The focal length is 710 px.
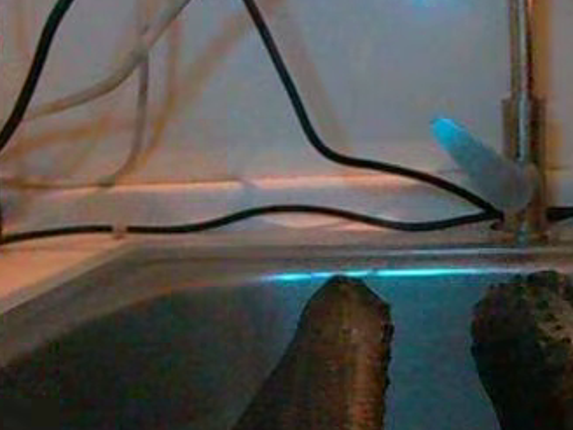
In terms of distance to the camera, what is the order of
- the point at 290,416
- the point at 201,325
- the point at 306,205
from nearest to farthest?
the point at 290,416
the point at 201,325
the point at 306,205

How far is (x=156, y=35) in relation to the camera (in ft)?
1.501

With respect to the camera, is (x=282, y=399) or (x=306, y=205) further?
(x=306, y=205)

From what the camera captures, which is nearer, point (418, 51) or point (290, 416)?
point (290, 416)

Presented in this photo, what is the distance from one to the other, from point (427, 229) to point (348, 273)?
0.272 ft

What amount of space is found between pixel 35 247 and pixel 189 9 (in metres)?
0.202

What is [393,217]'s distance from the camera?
0.482m

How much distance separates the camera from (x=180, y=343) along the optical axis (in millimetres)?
418

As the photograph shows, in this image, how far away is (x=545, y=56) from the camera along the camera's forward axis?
0.435 m

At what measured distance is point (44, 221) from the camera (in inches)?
22.52

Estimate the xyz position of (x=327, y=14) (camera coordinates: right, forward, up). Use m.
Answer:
(0.028, 0.473, 0.133)

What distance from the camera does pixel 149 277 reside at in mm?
445

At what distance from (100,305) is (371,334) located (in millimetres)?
344

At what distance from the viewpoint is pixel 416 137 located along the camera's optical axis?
47.3cm

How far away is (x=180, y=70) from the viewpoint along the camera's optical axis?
1.725 feet

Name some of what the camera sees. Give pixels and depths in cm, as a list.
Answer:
- faucet (517, 102): 40.7 cm

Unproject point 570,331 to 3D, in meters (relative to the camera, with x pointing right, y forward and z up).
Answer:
(0.031, 0.074, -0.013)
